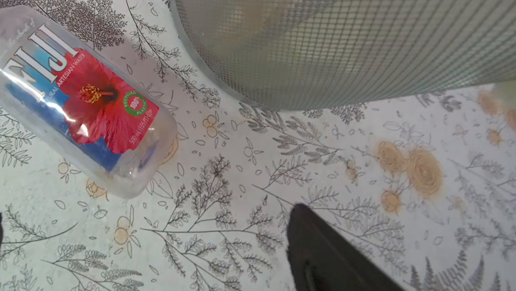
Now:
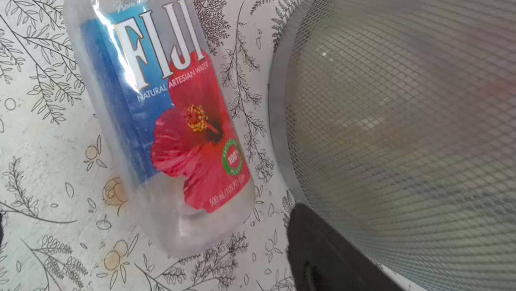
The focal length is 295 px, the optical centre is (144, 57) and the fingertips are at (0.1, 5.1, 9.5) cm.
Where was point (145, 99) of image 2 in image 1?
[49, 104]
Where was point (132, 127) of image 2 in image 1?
[55, 128]
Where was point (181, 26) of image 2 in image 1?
[48, 42]
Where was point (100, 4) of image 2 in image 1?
out of view
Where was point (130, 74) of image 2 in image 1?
[29, 94]
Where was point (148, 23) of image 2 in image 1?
[23, 55]
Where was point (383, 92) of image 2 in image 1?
out of view
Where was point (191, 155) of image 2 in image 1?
[99, 119]
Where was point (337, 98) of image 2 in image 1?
[208, 15]
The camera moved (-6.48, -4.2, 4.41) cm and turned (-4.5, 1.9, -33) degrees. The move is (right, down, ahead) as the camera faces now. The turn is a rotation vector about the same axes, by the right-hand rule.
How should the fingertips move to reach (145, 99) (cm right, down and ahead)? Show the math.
Match in image 1: (49, 104)
Lens distortion: small
Corrected for the turn = (49, 104) rotated by (4.5, -1.9, 33) degrees = (35, 20)
Shift in x = 35 - 145 = -110 px
Pixels from centre = 35 - 144 = -109 px
Depth = (focal length * move right - pixels from centre * move ahead) / shift = (295 * (-6.48) - (-109) * 4.41) / (-110) = (-1911.6 - (-480.69)) / (-110) = -1430.91 / (-110) = 13.0 cm
Right of the camera ~ 0.0 cm
Down from the camera ~ 1.7 cm
From the fingertips = (right, down, depth) - fingertips = (0.0, 1.7, 13.0) - (0.1, 5.1, 9.5) = (-0.1, -3.4, 3.5) cm
If I closed now, would that point be between the fingertips? no
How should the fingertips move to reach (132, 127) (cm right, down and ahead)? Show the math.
Match in image 1: (55, 128)
Lens distortion: small
Corrected for the turn = (55, 128) rotated by (4.5, -1.9, 33) degrees = (27, 43)
Shift in x = 27 - 132 = -105 px
Pixels from centre = 27 - 144 = -117 px
Depth = (focal length * move right - pixels from centre * move ahead) / shift = (295 * (-6.48) - (-117) * 4.41) / (-105) = (-1911.6 - (-515.97)) / (-105) = -1395.63 / (-105) = 13.3 cm
Right of the camera ~ -0.5 cm
Down from the camera ~ 2.9 cm
From the fingertips = (right, down, depth) - fingertips = (-0.5, 2.9, 13.3) - (0.1, 5.1, 9.5) = (-0.6, -2.2, 3.8) cm
If I closed now, would that point be between the fingertips? no
